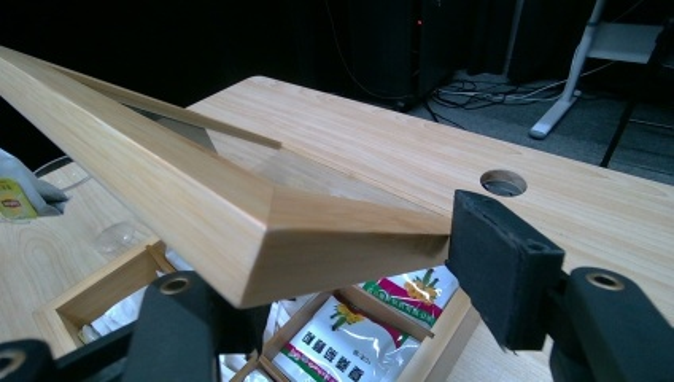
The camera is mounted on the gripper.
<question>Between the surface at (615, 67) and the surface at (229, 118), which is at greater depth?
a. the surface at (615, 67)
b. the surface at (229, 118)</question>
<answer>a</answer>
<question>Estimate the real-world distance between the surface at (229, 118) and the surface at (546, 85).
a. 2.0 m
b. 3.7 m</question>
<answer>a</answer>
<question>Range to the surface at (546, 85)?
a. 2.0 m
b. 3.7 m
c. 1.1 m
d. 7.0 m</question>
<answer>a</answer>
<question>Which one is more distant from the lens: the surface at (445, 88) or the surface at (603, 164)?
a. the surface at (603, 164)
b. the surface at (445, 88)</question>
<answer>b</answer>
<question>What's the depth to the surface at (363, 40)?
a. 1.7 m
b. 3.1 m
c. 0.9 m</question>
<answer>a</answer>
